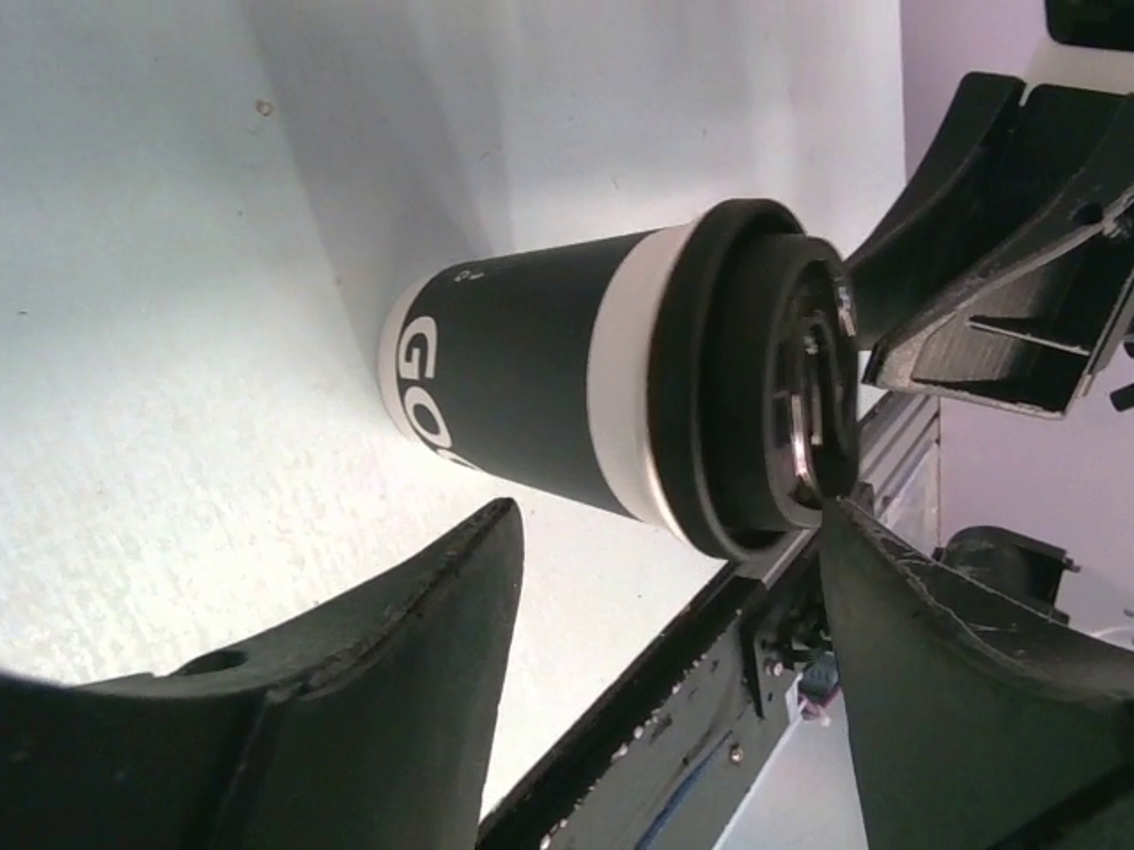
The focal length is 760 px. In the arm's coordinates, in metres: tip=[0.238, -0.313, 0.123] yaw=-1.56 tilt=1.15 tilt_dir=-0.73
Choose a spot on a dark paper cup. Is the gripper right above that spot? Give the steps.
Dark paper cup: at (525, 399)
Going straight down, the gripper lands at: (316, 459)
Offset right in the picture ≈ 0.011 m
Offset up in the picture ≈ 0.020 m
Picture right, in the arm's axes = (cos(yaw), sin(yaw)) = (cos(-1.56), sin(-1.56)) = (0.011, -1.000)
Picture up, in the arm's axes = (-sin(yaw), cos(yaw)) = (1.000, 0.011)
Move = offset right × picture right + offset up × picture up = 0.011 × (0.011, -1.000) + 0.020 × (1.000, 0.011) = (0.020, -0.011) m
Goal = tip + move = (0.238, -0.313) + (0.020, -0.011) = (0.258, -0.324) m
Distance to move = √(0.020² + (-0.011)²) = 0.023 m
Lined up (within 0.02 m)? 0.023 ≥ 0.02, so no
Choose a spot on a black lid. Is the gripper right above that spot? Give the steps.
Black lid: at (757, 399)
Going straight down, the gripper lands at: (316, 459)
Offset right in the picture ≈ 0.018 m
Offset up in the picture ≈ 0.023 m
Picture right, in the arm's axes = (cos(yaw), sin(yaw)) = (cos(-1.56), sin(-1.56)) = (0.011, -1.000)
Picture up, in the arm's axes = (-sin(yaw), cos(yaw)) = (1.000, 0.011)
Move = offset right × picture right + offset up × picture up = 0.018 × (0.011, -1.000) + 0.023 × (1.000, 0.011) = (0.023, -0.018) m
Goal = tip + move = (0.238, -0.313) + (0.023, -0.018) = (0.261, -0.331) m
Distance to move = √(0.023² + (-0.018)²) = 0.029 m
Lined up (within 0.02 m)? 0.029 ≥ 0.02, so no
